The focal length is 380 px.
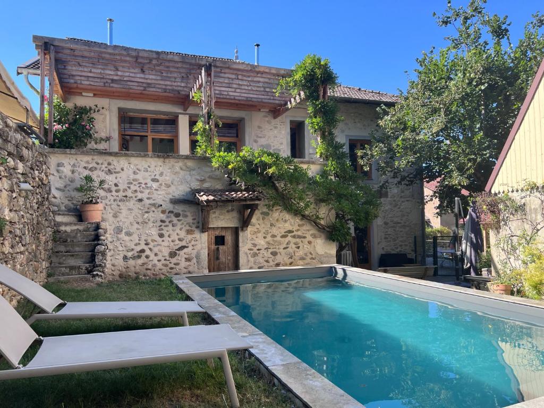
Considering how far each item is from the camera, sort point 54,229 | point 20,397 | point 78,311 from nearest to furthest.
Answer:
1. point 20,397
2. point 78,311
3. point 54,229

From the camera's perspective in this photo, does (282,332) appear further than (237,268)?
No

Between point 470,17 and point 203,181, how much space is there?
9.22m

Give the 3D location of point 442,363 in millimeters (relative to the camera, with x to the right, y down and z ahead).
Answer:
(1677, 1567, 3789)

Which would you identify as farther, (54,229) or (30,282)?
(54,229)

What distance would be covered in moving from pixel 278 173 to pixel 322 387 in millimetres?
6592

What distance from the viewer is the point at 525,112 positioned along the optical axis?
24.1ft

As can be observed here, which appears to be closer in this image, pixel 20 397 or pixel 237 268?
pixel 20 397

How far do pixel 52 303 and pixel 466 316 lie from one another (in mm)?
5091

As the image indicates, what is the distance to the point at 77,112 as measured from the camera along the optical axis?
948 cm

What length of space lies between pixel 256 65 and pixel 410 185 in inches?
269

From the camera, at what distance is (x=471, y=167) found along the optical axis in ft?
33.8

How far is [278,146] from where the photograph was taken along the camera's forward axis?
1173cm

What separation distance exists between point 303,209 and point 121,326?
5.84 metres

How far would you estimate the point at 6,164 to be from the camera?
4.32 meters

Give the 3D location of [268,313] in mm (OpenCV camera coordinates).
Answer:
(-60, 1634, 5758)

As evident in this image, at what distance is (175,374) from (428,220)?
78.9 feet

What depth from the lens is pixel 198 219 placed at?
8.59 meters

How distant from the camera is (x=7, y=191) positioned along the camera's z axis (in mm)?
4262

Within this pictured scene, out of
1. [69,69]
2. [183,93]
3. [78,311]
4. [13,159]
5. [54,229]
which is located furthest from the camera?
[183,93]

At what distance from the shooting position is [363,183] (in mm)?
12859

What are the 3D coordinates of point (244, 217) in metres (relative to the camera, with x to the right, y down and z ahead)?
(-0.63, 0.30, 8.88)

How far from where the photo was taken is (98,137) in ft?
32.2
